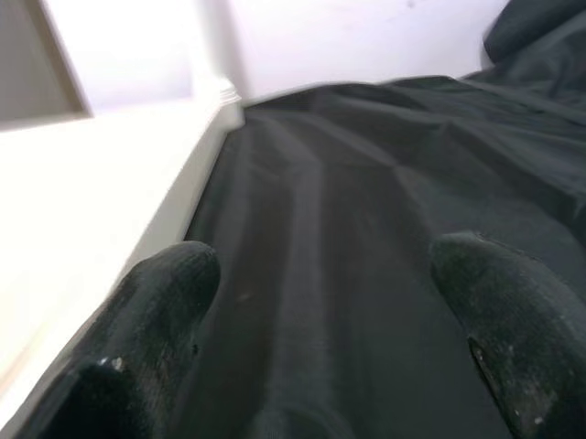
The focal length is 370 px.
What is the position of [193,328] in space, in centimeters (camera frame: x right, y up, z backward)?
(-2.3, -2.6, -8.6)

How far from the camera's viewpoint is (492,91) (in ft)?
1.373

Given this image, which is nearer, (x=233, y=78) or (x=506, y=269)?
(x=506, y=269)

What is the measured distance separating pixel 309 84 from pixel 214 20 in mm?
154

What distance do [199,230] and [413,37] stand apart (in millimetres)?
448

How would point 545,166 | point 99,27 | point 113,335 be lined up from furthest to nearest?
point 99,27 → point 545,166 → point 113,335

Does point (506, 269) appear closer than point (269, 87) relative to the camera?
Yes

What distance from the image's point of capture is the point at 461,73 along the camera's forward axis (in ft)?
1.781

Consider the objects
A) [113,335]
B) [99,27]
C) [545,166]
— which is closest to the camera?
[113,335]

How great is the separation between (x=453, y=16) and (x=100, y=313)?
1.945 feet

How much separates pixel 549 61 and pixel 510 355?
1.646 feet

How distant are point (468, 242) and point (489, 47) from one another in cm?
54.9

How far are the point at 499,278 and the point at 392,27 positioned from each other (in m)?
0.527

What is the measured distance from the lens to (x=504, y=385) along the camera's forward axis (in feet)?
0.231

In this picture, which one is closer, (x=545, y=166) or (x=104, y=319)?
(x=104, y=319)

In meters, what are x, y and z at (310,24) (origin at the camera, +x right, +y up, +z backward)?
(0.023, 0.261, -0.504)

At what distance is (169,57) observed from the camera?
1.682 ft

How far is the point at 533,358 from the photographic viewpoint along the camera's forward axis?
6.4cm

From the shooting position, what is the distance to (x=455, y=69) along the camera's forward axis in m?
0.540

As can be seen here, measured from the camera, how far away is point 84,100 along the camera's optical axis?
53.5 cm

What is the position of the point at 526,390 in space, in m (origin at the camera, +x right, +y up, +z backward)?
(0.041, -0.031, -0.065)

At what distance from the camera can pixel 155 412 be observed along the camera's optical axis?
0.066 meters

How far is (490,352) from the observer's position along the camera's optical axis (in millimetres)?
75
